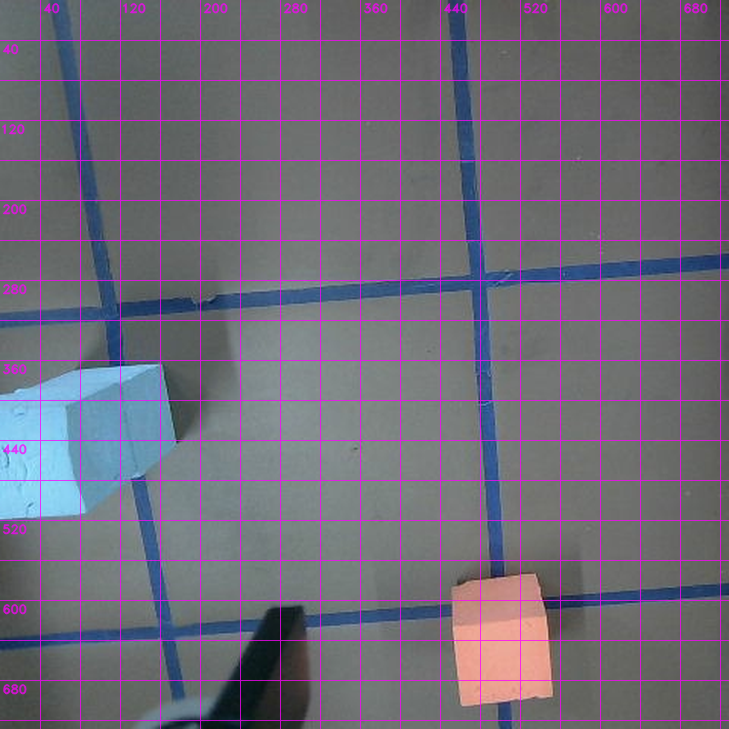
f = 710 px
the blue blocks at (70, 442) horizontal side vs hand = Left.
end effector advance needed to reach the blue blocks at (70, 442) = 204 mm.
